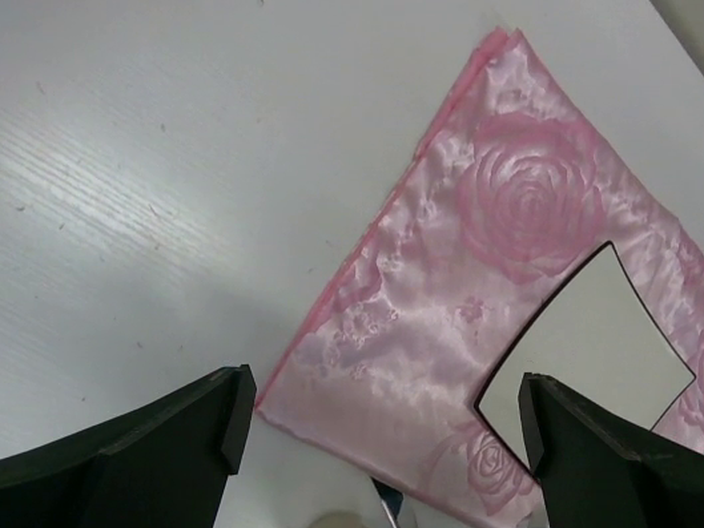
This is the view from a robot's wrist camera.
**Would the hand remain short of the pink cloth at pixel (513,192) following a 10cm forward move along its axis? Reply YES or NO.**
YES.

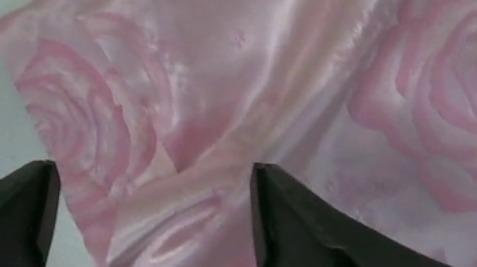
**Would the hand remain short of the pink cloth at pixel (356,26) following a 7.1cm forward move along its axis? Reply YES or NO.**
YES.

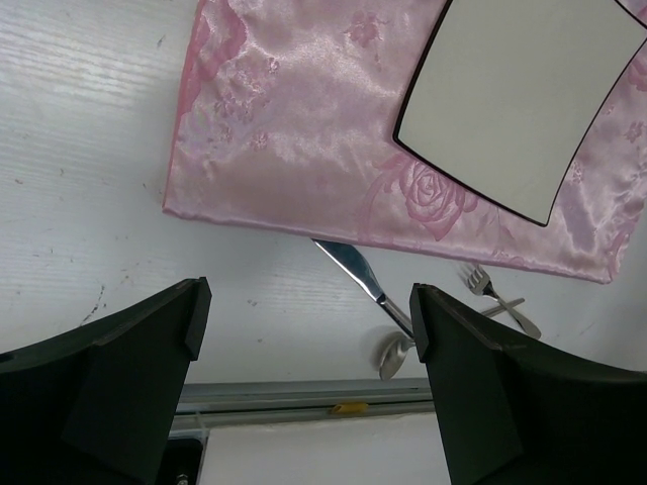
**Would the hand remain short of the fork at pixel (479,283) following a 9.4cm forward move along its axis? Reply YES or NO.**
YES.

